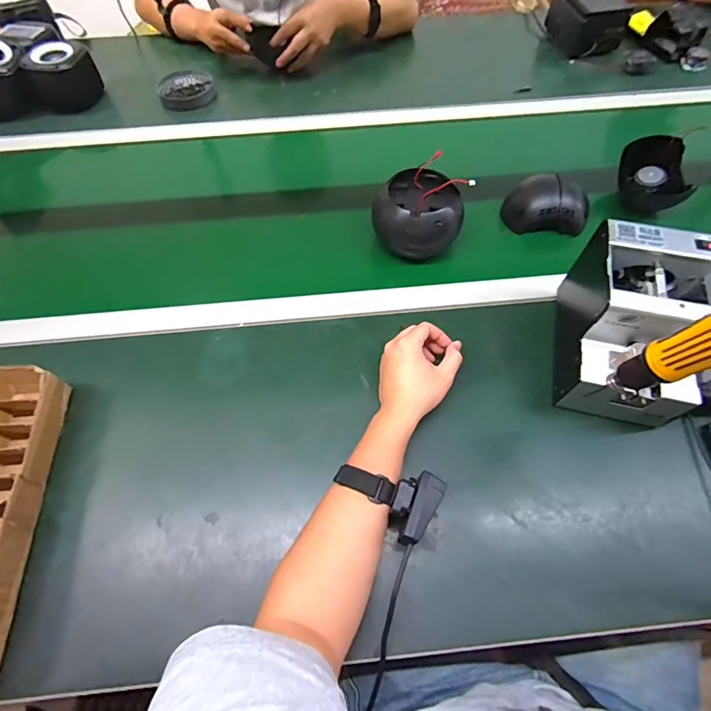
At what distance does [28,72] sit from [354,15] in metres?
0.645

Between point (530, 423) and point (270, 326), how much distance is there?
14.19 inches

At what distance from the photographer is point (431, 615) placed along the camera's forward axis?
0.427 metres

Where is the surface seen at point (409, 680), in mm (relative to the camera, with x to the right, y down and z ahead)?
(65, 392, 510)

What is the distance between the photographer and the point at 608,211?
730mm

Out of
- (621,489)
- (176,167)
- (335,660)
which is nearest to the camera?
(335,660)

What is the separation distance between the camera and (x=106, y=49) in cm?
104.7

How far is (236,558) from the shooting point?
0.450 metres

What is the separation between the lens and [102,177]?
104.2 cm

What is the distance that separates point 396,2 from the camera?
0.930 metres

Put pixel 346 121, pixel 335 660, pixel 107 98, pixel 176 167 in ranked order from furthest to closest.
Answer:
pixel 176 167 > pixel 107 98 > pixel 346 121 > pixel 335 660

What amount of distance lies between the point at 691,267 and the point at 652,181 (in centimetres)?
28.8

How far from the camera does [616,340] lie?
0.480m

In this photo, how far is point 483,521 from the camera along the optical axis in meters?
0.464

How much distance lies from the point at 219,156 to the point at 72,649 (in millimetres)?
1050

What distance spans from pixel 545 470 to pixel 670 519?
13.6cm

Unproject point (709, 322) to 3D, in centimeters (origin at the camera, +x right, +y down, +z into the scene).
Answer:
(23.4, -2.2, 27.9)

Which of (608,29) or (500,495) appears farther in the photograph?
(608,29)

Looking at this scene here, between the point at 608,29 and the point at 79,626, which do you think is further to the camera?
the point at 608,29

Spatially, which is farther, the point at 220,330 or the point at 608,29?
the point at 608,29

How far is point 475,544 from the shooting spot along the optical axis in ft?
1.494

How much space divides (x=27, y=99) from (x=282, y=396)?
817mm

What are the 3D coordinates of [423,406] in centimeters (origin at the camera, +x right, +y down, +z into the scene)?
(7.7, 5.8, 47.8)
